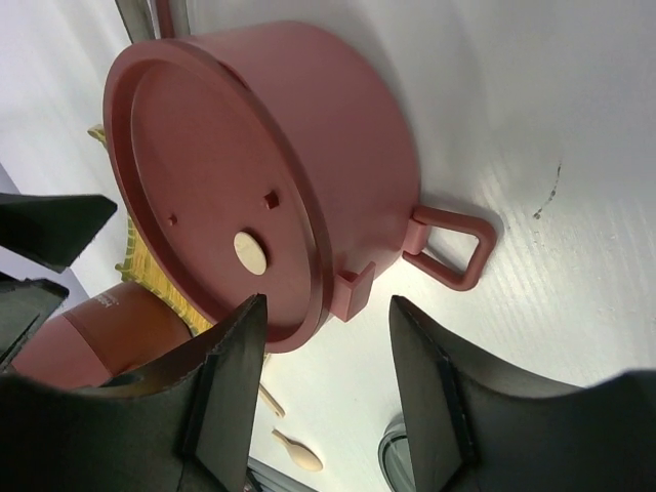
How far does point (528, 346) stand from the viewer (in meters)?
0.186

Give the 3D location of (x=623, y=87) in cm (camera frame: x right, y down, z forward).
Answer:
(8.8, -4.9, 11.9)

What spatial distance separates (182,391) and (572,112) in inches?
5.53

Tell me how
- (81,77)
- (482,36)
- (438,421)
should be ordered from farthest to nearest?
(81,77) > (482,36) > (438,421)

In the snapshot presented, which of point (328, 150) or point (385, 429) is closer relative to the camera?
point (328, 150)

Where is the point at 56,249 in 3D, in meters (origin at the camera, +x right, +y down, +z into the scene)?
(-0.185, -0.001, 0.267)

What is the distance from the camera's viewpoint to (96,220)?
0.856 feet

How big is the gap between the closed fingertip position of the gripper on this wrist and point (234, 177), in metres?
0.063

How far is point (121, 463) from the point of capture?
0.054 metres

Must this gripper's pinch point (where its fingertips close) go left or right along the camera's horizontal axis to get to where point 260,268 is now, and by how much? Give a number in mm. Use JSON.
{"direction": "left", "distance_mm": 30}

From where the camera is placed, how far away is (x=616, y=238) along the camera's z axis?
0.140m

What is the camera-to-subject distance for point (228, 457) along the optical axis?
95 mm

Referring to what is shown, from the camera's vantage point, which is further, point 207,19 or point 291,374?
point 291,374

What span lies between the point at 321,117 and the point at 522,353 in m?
0.143

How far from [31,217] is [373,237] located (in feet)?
0.746

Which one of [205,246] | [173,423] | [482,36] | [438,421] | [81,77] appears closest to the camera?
[173,423]

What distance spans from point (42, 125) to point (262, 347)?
532 millimetres

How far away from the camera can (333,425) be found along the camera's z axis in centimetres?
36.3

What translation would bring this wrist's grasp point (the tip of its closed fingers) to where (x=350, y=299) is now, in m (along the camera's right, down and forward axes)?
(0.009, 0.000, 0.005)

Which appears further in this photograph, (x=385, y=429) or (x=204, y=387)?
(x=385, y=429)

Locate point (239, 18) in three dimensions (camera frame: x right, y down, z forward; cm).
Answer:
(-4.8, -11.9, 20.5)

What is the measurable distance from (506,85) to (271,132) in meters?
0.084

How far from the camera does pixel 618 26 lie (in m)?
0.114

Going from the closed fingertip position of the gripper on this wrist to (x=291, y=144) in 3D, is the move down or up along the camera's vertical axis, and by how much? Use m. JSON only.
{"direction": "up", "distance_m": 0.054}

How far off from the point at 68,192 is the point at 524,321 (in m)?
0.619

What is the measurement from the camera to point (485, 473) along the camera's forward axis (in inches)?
2.56

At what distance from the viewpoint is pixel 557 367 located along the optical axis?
181mm
